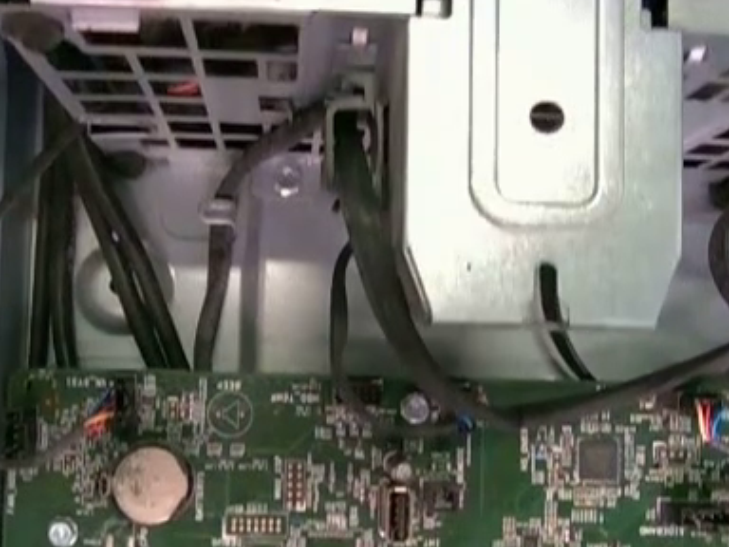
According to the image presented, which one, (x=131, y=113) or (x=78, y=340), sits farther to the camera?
(x=78, y=340)

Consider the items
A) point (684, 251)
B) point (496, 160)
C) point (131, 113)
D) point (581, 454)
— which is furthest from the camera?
point (684, 251)

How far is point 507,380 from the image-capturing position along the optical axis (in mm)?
210

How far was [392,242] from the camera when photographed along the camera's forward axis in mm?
138

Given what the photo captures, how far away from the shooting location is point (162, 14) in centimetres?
13.5

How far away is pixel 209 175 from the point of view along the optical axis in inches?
8.85

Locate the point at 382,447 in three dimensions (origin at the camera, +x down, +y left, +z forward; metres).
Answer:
(0.048, -0.005, 0.204)

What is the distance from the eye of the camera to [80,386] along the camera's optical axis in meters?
0.197

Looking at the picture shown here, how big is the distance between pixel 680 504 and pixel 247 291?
0.136 m

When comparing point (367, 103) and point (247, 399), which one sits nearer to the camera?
point (367, 103)

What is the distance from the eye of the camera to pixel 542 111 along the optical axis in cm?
13.4

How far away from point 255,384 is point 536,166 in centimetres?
10.4

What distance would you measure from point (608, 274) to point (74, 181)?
0.485 ft

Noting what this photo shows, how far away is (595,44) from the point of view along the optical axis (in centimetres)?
13.6

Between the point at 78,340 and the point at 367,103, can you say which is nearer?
the point at 367,103

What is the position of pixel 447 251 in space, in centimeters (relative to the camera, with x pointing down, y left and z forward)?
(-0.3, -1.4, 12.8)

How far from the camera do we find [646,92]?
136 mm

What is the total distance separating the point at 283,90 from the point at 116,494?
0.361 ft

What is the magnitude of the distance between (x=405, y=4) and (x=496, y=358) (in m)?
0.116

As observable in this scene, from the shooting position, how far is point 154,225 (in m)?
0.223

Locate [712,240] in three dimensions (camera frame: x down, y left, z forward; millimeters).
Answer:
(-9, -93, 210)

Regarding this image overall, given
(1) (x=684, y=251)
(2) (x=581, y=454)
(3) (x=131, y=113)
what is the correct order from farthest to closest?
(1) (x=684, y=251)
(2) (x=581, y=454)
(3) (x=131, y=113)

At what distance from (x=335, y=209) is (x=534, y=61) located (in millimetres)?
97
